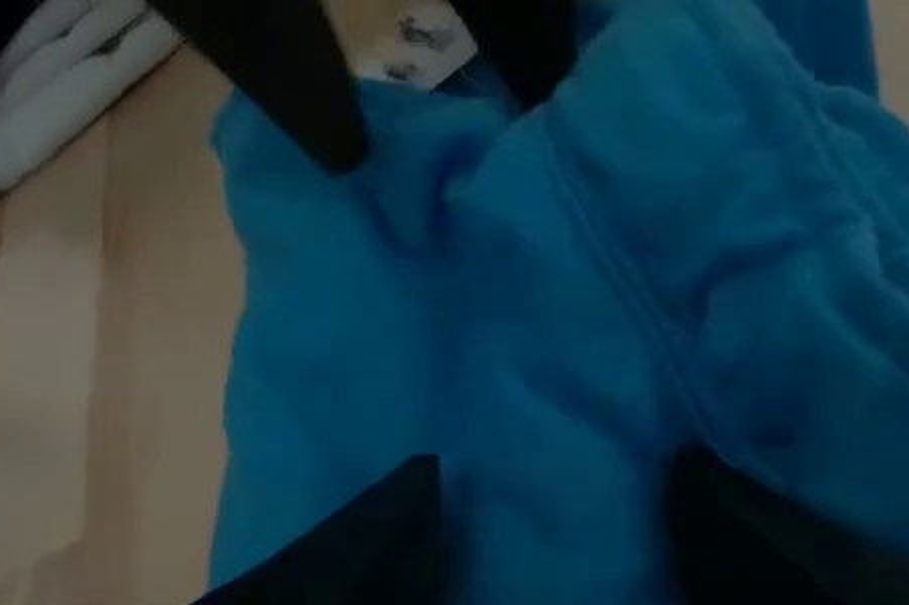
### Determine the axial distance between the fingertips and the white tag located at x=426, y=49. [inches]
4.4 inches.

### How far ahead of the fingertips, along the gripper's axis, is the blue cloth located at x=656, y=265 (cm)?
1.0 centimeters.

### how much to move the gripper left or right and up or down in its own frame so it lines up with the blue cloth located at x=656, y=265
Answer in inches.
0.6 inches to the right, 1.3 inches up.

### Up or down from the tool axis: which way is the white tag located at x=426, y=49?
Up.

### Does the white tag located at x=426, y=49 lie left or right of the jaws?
Left.

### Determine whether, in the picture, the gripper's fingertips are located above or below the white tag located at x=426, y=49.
Below.

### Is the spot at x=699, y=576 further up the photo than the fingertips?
No.

